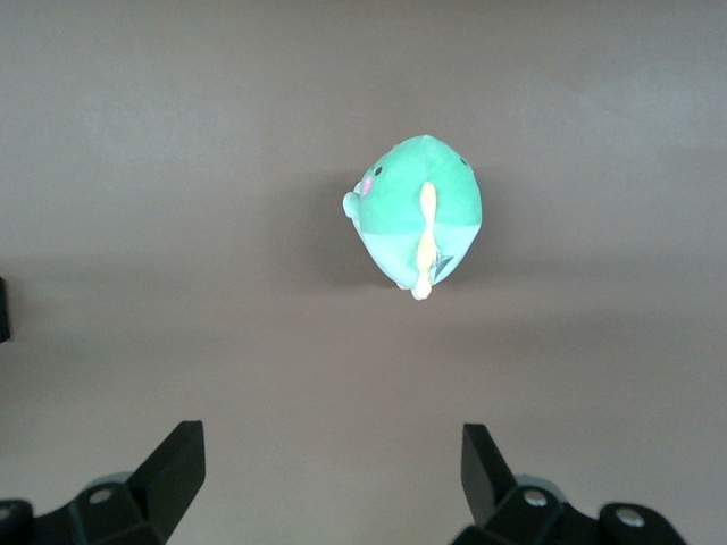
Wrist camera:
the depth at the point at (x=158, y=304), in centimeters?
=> 53.9 centimeters
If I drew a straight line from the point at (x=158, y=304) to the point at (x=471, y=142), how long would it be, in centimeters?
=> 42.1 centimeters
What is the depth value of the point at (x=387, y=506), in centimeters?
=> 59.5 centimeters
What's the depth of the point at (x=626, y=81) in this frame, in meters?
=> 0.480 meters
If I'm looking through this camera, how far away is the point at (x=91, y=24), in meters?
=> 0.473 meters
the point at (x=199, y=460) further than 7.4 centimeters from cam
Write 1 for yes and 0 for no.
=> 1
